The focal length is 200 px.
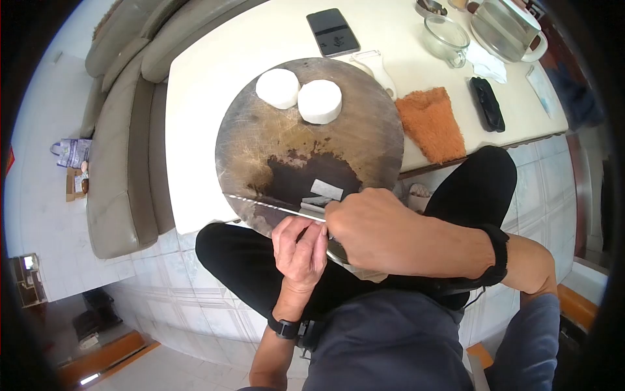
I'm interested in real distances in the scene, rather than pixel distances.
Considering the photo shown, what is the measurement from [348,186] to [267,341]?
0.959 feet

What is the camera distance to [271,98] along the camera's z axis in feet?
0.87

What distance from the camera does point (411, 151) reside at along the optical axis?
0.942 ft

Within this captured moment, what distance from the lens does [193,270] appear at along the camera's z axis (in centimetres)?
99.8

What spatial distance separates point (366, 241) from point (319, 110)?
7.23 inches

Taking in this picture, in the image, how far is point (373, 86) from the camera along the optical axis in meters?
0.26

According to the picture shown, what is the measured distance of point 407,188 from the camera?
72.3 cm

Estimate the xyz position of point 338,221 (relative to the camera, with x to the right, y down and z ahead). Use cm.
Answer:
(2.4, 1.3, 17.3)

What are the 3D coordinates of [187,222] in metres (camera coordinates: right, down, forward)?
(-0.289, 0.038, 0.404)

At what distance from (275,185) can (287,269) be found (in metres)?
0.12

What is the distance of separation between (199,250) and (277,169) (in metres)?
0.22

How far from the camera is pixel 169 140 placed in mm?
419

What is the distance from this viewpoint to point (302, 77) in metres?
0.28

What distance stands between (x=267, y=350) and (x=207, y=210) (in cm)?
30.9

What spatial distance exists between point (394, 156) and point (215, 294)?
3.730 ft

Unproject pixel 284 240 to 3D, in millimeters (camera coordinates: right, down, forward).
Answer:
(-32, 43, 245)

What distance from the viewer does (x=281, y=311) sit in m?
0.30

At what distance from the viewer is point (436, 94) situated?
244 millimetres
